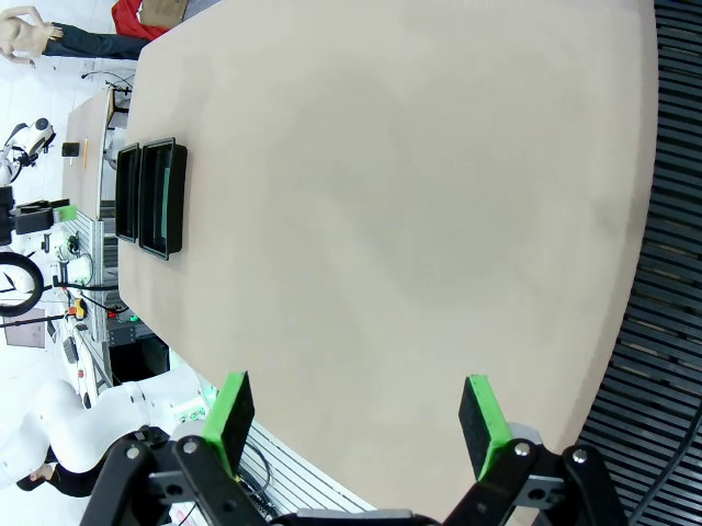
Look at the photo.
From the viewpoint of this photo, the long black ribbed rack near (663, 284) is 18.3 centimetres away.
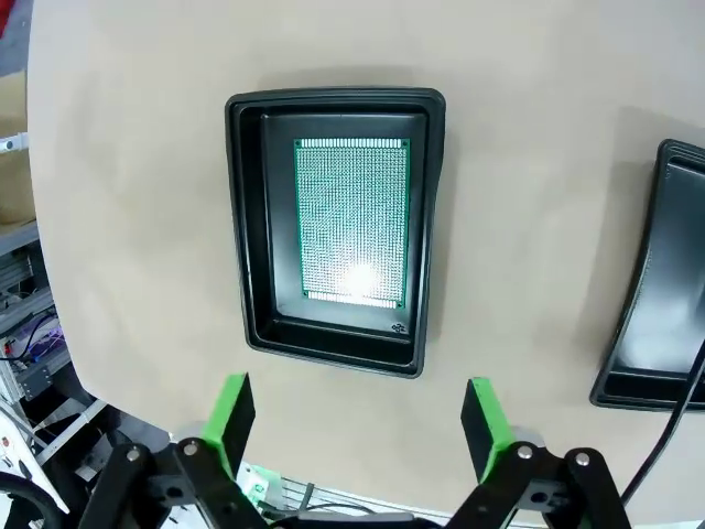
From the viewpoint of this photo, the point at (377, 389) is 32.1 centimetres away.
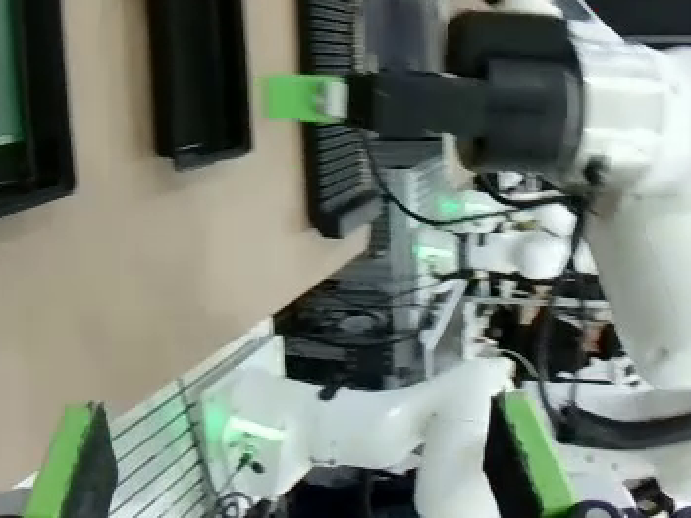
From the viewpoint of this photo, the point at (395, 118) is 34.3 centimetres away.
